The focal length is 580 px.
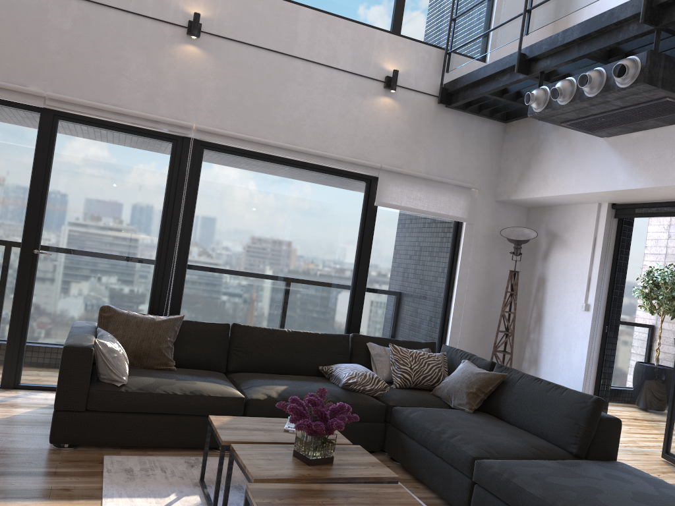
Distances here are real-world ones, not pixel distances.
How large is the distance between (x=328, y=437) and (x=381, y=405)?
1415 mm

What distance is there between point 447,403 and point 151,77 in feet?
10.7

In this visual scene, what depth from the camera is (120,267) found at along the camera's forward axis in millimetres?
4489

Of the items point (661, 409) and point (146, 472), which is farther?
point (661, 409)

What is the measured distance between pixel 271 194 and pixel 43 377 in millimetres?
2234

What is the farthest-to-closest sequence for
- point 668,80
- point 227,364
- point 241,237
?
point 241,237 → point 227,364 → point 668,80

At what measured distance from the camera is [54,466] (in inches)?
117

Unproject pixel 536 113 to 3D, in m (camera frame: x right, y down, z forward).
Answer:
(1.40, -1.04, 4.10)

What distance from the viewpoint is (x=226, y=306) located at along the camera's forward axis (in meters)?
4.80

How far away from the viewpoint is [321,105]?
493cm

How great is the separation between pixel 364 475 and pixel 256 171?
9.80 ft

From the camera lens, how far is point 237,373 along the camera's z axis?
4.18 meters

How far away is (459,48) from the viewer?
511 cm

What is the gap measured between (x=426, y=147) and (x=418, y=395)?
7.55ft

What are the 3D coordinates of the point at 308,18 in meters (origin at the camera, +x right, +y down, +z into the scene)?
(-0.24, -2.02, 4.85)

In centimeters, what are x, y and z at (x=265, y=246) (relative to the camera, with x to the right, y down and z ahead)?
(-60, -13, 490)

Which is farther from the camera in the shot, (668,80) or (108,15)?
(108,15)

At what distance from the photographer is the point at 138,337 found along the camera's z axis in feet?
12.5

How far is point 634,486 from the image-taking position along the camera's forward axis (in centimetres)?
278

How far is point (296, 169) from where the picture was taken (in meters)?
4.96

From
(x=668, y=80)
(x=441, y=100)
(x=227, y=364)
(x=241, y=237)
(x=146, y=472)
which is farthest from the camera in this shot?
(x=441, y=100)

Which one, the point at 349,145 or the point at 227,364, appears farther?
the point at 349,145

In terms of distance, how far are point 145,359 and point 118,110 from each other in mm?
1862
